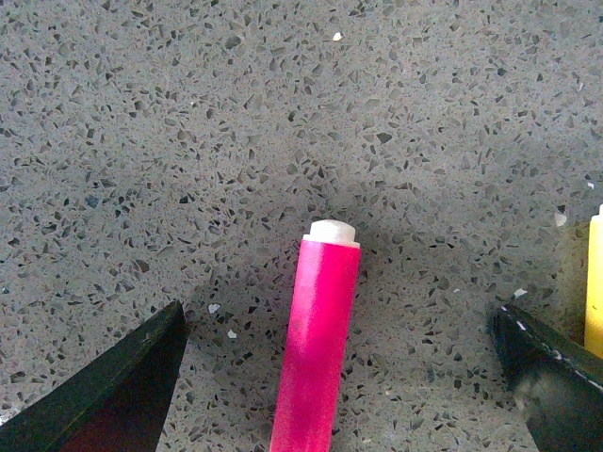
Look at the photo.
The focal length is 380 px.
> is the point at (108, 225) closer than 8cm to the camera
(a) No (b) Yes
a
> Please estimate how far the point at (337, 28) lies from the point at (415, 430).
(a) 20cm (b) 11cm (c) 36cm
b
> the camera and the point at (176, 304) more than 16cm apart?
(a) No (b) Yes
a
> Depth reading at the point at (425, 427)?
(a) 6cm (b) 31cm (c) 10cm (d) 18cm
c
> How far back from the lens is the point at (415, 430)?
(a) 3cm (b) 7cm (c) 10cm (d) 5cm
c
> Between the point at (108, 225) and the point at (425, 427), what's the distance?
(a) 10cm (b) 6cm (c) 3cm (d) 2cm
a
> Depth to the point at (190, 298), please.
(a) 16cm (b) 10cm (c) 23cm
b
